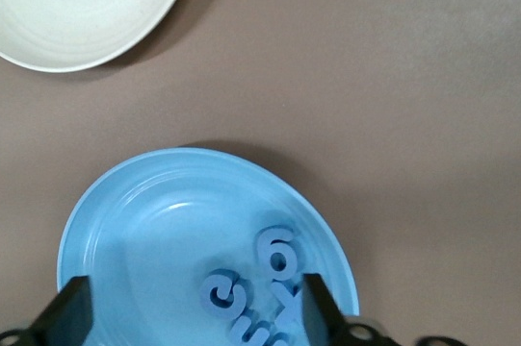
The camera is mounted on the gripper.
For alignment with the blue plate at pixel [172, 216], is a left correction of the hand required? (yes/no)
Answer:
yes
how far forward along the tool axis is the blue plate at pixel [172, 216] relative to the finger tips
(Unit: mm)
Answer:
85 millimetres
